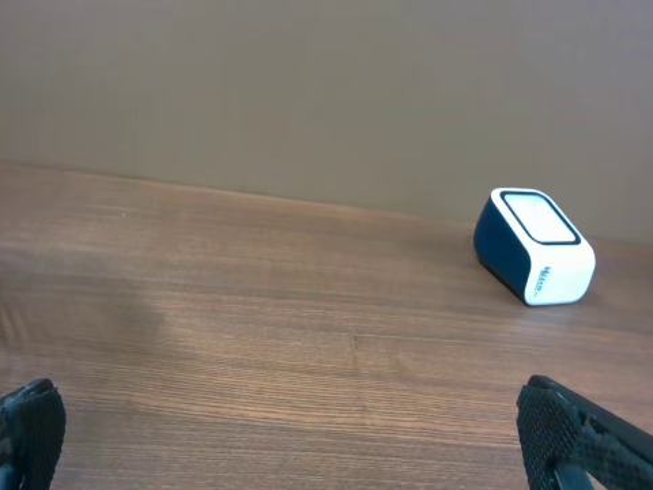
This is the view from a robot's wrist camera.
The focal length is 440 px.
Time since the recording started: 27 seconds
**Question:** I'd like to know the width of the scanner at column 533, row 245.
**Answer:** 14.3 cm

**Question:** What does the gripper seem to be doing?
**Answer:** Approaching an object on a table

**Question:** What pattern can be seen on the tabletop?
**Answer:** Wood grain

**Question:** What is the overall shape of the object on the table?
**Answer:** Boxy with rounded corners

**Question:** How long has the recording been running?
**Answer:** The recording has been running for 27 seconds.

